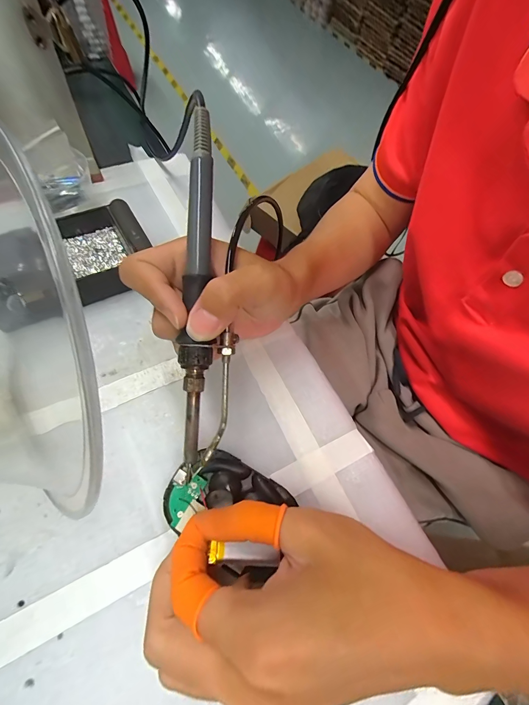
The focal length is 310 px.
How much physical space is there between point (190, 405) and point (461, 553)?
0.625 metres

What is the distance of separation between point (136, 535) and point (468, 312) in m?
0.295

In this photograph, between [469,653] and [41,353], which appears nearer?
[469,653]

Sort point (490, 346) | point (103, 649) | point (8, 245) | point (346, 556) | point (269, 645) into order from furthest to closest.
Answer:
point (490, 346)
point (8, 245)
point (103, 649)
point (346, 556)
point (269, 645)

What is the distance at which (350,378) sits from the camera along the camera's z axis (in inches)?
14.43

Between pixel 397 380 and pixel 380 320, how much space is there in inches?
3.01

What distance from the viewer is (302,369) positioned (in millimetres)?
254

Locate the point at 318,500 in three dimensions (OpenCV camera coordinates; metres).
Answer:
(0.036, 0.099, 0.206)

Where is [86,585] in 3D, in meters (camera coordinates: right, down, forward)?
(-0.100, 0.131, 0.174)

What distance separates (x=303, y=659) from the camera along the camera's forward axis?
0.113 m

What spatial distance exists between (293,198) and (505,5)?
62.5cm

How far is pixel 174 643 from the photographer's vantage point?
13.1cm

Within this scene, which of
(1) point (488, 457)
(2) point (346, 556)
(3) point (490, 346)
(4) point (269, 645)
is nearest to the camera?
(4) point (269, 645)

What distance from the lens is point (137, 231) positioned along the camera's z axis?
0.256m

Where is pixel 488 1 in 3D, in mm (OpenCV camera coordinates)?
(129, -203, 179)

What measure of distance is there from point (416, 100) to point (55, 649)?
0.443m

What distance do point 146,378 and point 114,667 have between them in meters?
0.163

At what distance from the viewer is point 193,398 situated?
0.179 metres

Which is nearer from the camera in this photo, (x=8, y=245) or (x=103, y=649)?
(x=103, y=649)

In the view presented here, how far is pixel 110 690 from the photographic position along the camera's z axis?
15.8 cm

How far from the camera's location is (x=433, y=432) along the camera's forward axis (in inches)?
14.28

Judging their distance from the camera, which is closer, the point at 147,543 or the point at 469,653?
the point at 469,653

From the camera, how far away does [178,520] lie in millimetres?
185
